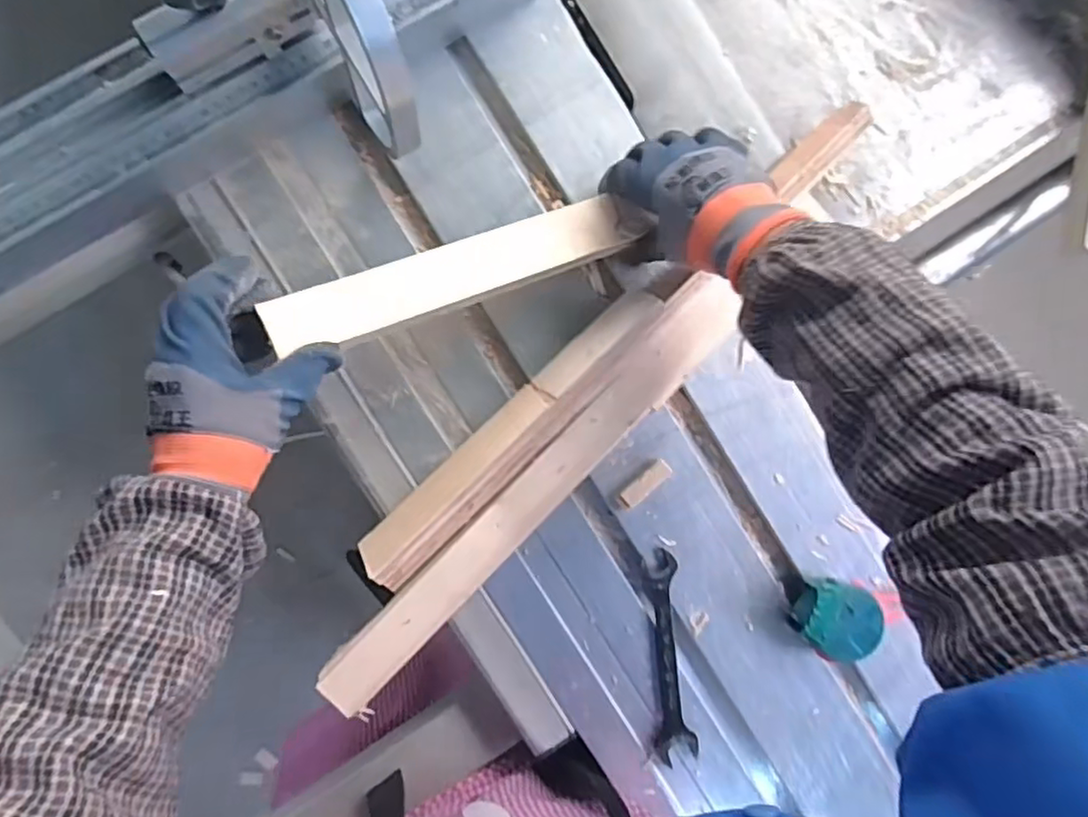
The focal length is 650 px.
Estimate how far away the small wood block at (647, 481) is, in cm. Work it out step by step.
Edge pixels: (619, 506), (667, 463)
Physical size across the line of sight ≈ 5.4 cm
Size in the image = sqrt((667 - 619)^2 + (506 - 463)^2) = 64 px
Depth = focal length * physical size / size in the image = 650 * 5.4 / 64 = 54.8 cm
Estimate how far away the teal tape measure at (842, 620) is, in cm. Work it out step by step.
Edge pixels: (787, 620), (884, 620)
Physical size across the line of sight ≈ 8.2 cm
Size in the image = 884 - 787 = 97 px
Depth = focal length * physical size / size in the image = 650 * 8.2 / 97 = 54.9 cm
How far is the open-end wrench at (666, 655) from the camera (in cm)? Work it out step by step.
Edge pixels: (656, 546), (680, 744)
Physical size across the line of sight ≈ 16.5 cm
Size in the image = sqrt((680 - 656)^2 + (744 - 546)^2) = 199 px
Depth = focal length * physical size / size in the image = 650 * 16.5 / 199 = 53.9 cm
